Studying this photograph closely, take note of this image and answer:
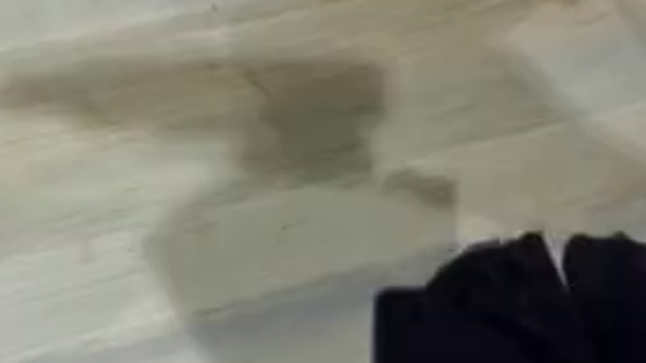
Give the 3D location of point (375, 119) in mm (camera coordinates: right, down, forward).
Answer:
(26, -30, 417)

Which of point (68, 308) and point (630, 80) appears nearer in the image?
point (68, 308)

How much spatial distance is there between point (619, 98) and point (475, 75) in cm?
7.9

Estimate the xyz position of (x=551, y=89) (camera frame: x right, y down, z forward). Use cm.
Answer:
(11.7, -4.7, 42.8)

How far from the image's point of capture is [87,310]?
402mm

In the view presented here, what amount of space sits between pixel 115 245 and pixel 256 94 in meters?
0.098

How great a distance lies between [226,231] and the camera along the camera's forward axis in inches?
16.12

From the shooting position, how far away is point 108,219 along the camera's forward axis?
40.1 centimetres

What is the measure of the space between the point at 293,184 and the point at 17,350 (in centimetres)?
14.9

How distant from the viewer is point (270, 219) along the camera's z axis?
16.22 inches

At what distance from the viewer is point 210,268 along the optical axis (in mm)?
409

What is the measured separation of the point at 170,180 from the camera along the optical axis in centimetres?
40.4

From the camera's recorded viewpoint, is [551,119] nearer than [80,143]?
No

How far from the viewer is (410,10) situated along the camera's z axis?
16.37 inches

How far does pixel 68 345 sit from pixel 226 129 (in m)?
0.125

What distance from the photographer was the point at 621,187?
0.437 m

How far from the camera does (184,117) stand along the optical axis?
0.404 m

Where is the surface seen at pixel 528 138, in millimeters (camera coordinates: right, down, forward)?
(105, -22, 428)

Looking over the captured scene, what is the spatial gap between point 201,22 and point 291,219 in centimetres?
10.3
